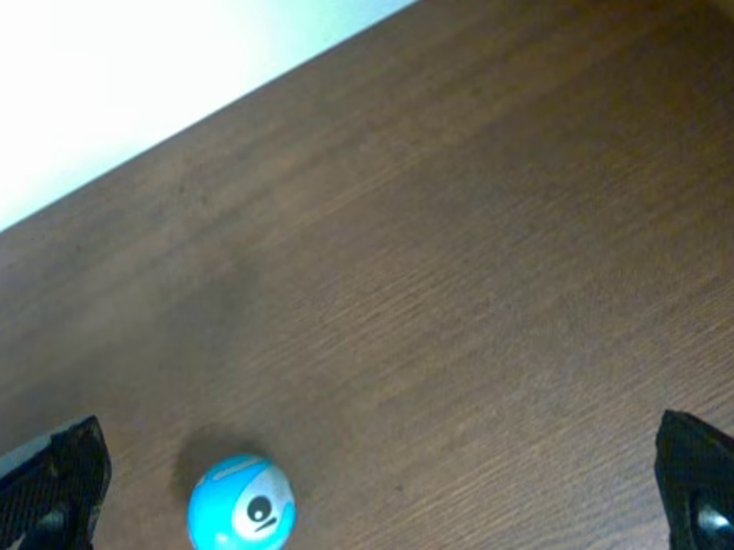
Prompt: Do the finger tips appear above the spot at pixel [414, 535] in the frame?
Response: Yes

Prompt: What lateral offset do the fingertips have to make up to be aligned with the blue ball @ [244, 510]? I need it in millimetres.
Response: Left 65 mm

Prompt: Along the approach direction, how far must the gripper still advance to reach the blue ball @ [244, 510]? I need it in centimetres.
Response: Around 12.6 cm

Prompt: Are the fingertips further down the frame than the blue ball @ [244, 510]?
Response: No

